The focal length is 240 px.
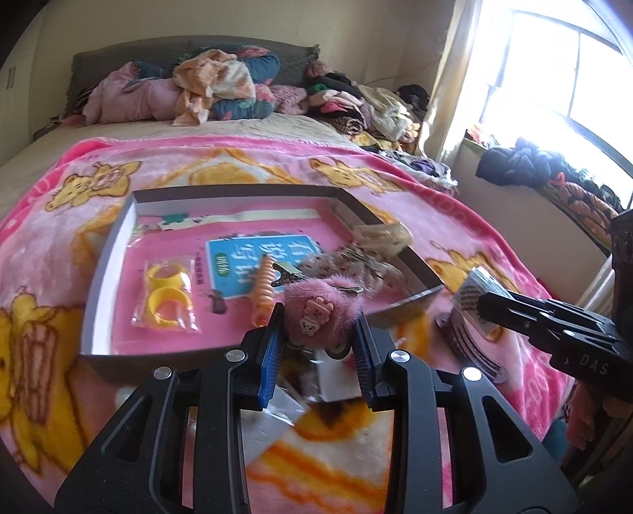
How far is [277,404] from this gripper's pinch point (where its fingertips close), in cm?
6.1

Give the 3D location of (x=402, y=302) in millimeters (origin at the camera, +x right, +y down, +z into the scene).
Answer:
(70, 41, 185)

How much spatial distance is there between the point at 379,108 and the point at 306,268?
1716 mm

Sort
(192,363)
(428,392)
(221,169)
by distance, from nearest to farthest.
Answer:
1. (428,392)
2. (192,363)
3. (221,169)

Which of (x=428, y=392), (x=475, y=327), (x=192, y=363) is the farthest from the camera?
(x=475, y=327)

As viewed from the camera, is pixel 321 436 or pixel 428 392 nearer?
pixel 428 392

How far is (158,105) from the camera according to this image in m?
0.801

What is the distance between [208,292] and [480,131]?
2153 millimetres

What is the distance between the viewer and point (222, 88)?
86.9 cm

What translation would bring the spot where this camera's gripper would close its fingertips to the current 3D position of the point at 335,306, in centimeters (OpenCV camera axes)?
(0.8, -1.3, -3.4)

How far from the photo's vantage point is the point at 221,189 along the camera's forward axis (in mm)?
294

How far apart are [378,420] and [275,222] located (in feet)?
0.830

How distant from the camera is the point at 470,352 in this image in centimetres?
19.6

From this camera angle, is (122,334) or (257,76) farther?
(257,76)

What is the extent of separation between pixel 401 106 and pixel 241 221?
5.921 ft

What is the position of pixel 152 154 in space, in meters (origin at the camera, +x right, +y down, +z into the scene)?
(-0.361, -0.216, 0.421)

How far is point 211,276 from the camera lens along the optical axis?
0.209m

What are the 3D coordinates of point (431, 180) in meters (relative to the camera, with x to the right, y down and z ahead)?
(0.666, -0.407, 1.248)

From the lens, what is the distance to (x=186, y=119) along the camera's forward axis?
0.802 metres

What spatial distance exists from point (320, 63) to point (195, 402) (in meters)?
2.190

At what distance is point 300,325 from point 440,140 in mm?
1932

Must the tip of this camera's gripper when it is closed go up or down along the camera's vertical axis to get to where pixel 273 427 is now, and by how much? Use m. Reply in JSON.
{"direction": "down", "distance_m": 0.068}

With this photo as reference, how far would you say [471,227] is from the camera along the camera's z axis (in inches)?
18.15

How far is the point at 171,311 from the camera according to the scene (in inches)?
6.26

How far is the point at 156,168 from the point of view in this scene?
37.5 cm

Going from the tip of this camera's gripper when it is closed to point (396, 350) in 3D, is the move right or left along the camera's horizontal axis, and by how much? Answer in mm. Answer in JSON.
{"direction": "right", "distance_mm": 29}

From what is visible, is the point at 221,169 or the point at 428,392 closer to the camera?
the point at 428,392
